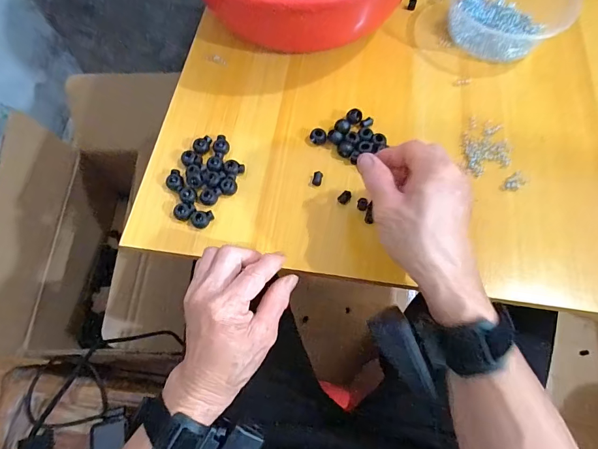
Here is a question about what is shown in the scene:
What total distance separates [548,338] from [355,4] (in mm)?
454

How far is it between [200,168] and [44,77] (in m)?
0.80

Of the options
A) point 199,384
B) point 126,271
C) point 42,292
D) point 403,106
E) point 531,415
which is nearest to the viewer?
point 531,415

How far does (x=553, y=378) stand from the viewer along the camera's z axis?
0.80 m

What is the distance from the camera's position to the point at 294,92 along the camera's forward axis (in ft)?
1.44

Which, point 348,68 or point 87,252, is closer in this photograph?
point 348,68

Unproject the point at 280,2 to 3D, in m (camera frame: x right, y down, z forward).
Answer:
(-0.019, -0.228, 0.373)

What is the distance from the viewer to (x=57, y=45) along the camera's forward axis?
0.92 metres

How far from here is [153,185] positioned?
1.266ft

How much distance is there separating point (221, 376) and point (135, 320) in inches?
15.13

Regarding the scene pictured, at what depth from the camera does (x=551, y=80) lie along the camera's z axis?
447mm

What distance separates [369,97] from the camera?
43.7 cm

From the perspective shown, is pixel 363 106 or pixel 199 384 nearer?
pixel 199 384

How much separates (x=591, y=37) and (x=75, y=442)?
91.3 cm

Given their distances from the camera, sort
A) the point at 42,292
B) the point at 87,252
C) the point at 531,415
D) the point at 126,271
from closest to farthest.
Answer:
the point at 531,415 < the point at 126,271 < the point at 42,292 < the point at 87,252

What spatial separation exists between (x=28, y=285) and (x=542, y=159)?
0.80 meters

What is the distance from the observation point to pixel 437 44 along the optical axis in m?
0.47

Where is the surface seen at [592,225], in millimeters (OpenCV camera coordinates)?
(297, 1, 369)

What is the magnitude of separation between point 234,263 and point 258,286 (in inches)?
1.11

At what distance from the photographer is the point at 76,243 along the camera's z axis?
0.75 m

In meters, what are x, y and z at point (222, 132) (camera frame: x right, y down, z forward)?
(-0.087, -0.104, 0.414)

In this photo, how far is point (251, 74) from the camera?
17.79 inches

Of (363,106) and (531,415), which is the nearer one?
(531,415)
